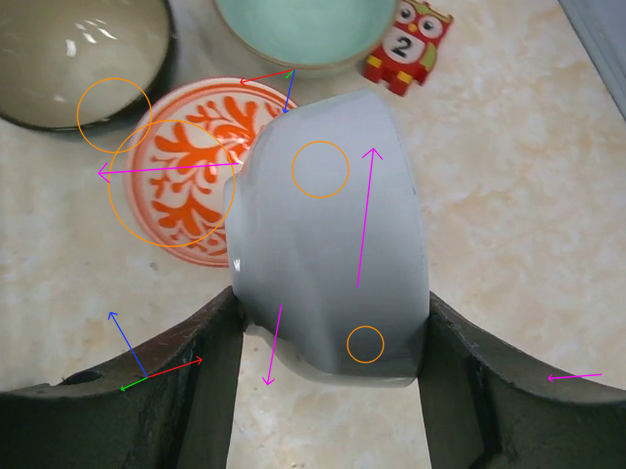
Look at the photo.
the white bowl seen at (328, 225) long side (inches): 3
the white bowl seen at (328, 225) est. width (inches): 2
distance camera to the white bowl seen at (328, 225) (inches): 4
